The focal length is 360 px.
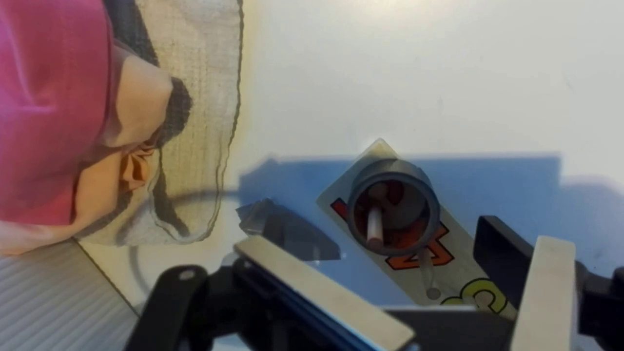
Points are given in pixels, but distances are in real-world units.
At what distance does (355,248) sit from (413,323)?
0.477ft

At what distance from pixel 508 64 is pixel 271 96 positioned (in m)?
0.127

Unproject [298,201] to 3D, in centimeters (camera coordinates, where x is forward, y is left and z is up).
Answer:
(22.5, 1.0, -1.5)

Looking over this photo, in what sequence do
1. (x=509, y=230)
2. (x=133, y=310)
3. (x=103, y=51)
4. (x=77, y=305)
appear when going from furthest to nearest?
(x=133, y=310), (x=77, y=305), (x=103, y=51), (x=509, y=230)

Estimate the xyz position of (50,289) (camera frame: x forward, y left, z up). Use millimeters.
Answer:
(234, 172, -74)

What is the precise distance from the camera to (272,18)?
0.197 metres

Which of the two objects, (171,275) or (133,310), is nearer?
(171,275)

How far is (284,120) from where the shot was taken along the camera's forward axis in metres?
0.212

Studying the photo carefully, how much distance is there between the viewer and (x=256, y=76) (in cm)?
20.7

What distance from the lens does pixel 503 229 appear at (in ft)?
0.471

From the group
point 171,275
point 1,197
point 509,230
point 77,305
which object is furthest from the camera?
point 77,305

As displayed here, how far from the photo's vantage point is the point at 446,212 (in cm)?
20.8

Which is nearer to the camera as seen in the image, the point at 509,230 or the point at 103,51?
the point at 509,230

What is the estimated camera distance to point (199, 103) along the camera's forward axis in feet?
0.700

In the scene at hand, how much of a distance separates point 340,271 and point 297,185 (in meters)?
0.064

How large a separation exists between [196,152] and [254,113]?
1.80 inches

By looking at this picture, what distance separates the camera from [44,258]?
0.242m

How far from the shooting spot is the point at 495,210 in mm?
204

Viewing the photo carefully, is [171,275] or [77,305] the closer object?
[171,275]

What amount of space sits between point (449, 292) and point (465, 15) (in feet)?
0.511

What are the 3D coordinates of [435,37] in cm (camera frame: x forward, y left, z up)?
(18.4, -6.3, 7.2)

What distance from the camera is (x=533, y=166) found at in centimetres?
19.3

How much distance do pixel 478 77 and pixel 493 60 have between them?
0.033 feet
